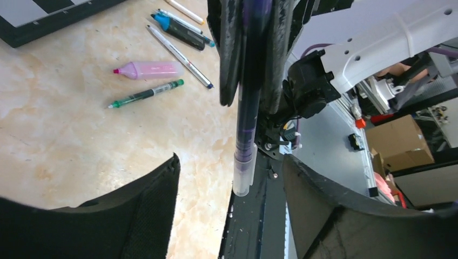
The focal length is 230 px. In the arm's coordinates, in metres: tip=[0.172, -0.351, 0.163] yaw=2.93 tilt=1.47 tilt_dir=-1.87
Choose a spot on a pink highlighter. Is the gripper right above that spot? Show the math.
Pink highlighter: at (137, 69)
Going straight down, the gripper lands at: (141, 206)
Offset right in the picture ≈ -0.048 m
Offset up in the picture ≈ 0.155 m
Picture right, in the arm's axes = (cos(yaw), sin(yaw)) = (cos(2.93), sin(2.93)) = (-0.978, 0.210)
Picture up, in the arm's axes = (-sin(yaw), cos(yaw)) = (-0.210, -0.978)
Move = offset right × picture right + offset up × picture up = -0.048 × (-0.978, 0.210) + 0.155 × (-0.210, -0.978) = (0.014, -0.162) m
New position = tip + move = (0.172, -0.351) + (0.014, -0.162) = (0.186, -0.513) m
Distance to move = √(0.014² + (-0.162)²) = 0.163 m
Lined up (within 0.02 m)? 0.163 ≥ 0.02, so no
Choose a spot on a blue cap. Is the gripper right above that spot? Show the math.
Blue cap: at (161, 19)
Going straight down, the gripper lands at: (141, 206)
Offset right in the picture ≈ -0.039 m (as if seen from straight overhead; perspective puts the point's pixel right of the landing spot)
Offset up in the picture ≈ 0.271 m
Picture right, in the arm's axes = (cos(yaw), sin(yaw)) = (cos(2.93), sin(2.93)) = (-0.978, 0.210)
Picture up, in the arm's axes = (-sin(yaw), cos(yaw)) = (-0.210, -0.978)
Move = offset right × picture right + offset up × picture up = -0.039 × (-0.978, 0.210) + 0.271 × (-0.210, -0.978) = (-0.019, -0.273) m
New position = tip + move = (0.172, -0.351) + (-0.019, -0.273) = (0.153, -0.624) m
Distance to move = √((-0.019)² + (-0.273)²) = 0.274 m
Lined up (within 0.02 m)? 0.274 ≥ 0.02, so no
